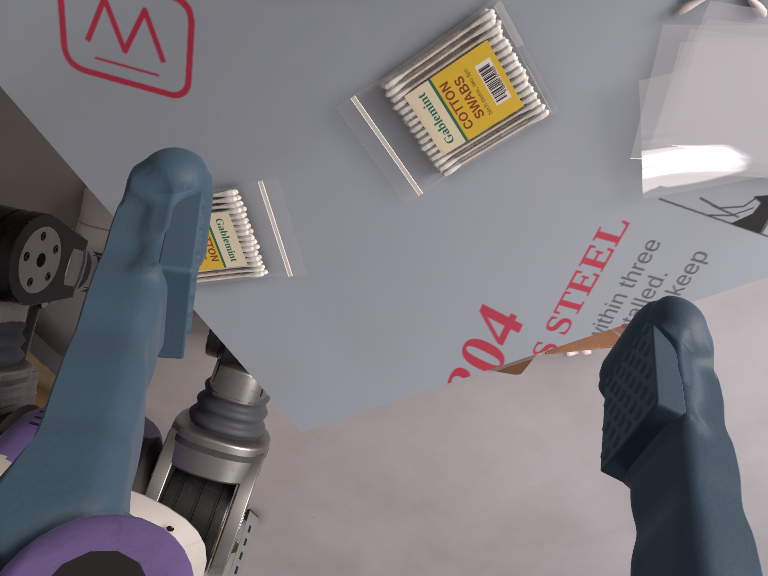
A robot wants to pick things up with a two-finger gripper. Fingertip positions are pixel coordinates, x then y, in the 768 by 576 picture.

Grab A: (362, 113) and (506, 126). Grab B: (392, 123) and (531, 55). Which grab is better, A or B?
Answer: B

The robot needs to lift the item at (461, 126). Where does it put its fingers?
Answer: [[401, 137], [530, 53]]

